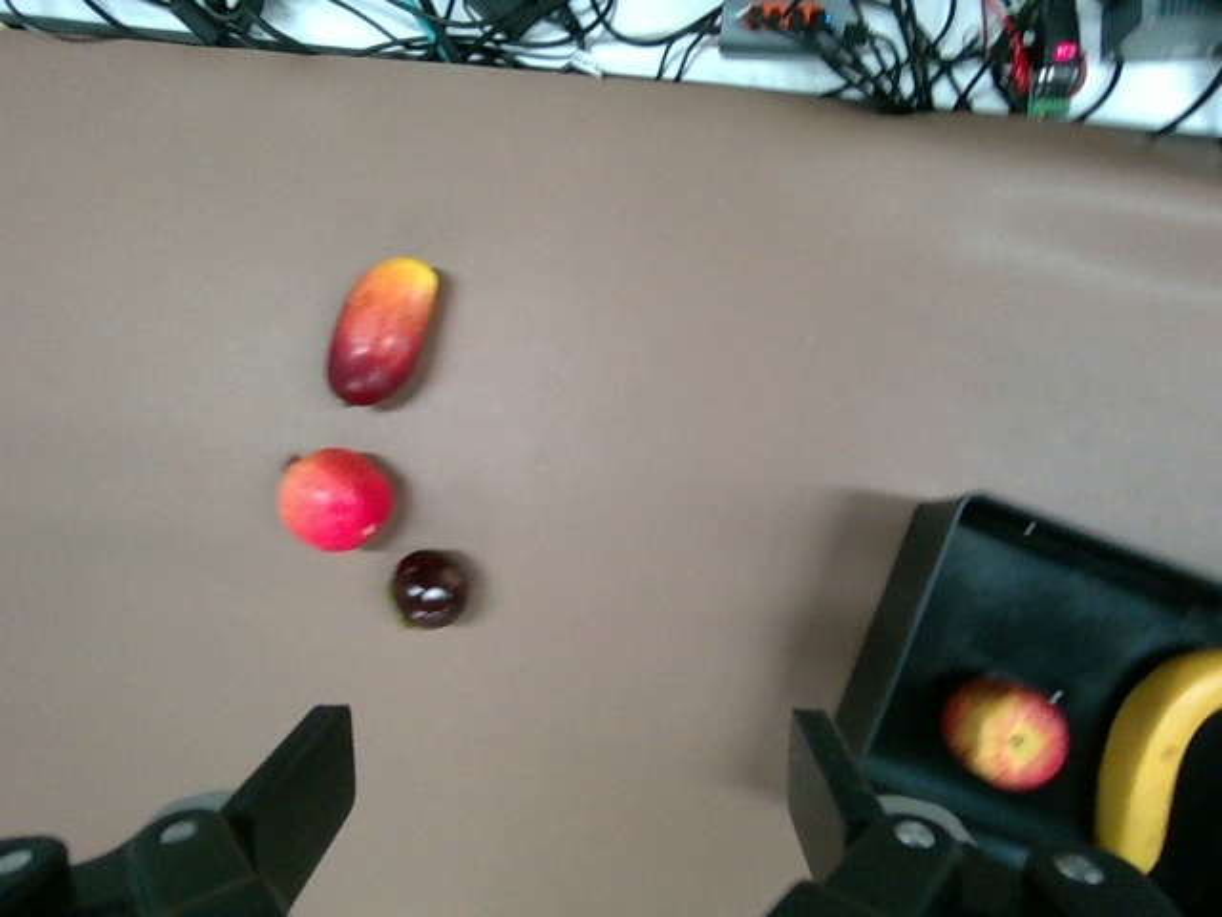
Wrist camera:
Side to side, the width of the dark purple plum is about 2.3 inches.
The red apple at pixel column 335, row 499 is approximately 3.1 inches in width.
